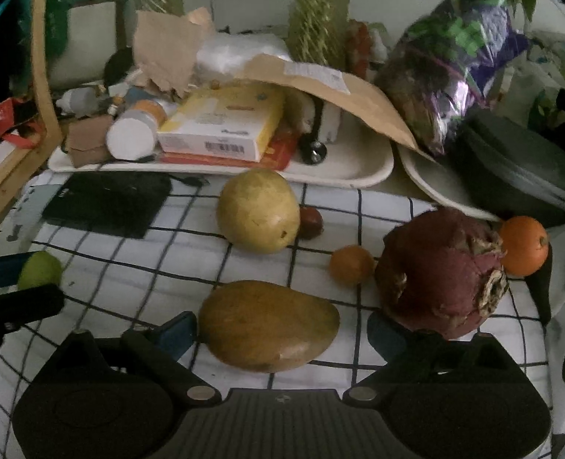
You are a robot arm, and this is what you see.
[request] If I'm looking through this camera, how far away is the white bottle at (134, 134)?
[reply] 22.6 centimeters, roughly.
[request] which one is more distant the small dark red fruit at (310, 222) or the yellow pear-like fruit at (258, 209)
[reply] The small dark red fruit is more distant.
[request] Of the dark red dragon fruit at (442, 273) and the cream tray at (360, 169), which has the smaller depth?
[reply] The dark red dragon fruit, by the look of it.
[request] Could you estimate how far the spot at pixel (153, 175) is from the camera?
[reply] Its depth is about 23.2 centimeters.
[request] Tell me the distance from the camera to the spot at pixel (114, 243).
[reply] Somewhere near 19.2 centimeters.
[request] Guess how far the spot at pixel (312, 279) is from the lens.
[reply] Roughly 17.4 centimeters from the viewpoint.
[request] Which one is more in the foreground, the foil bag at (462, 66) or the brownish mango at (267, 325)?
[reply] The brownish mango, I think.
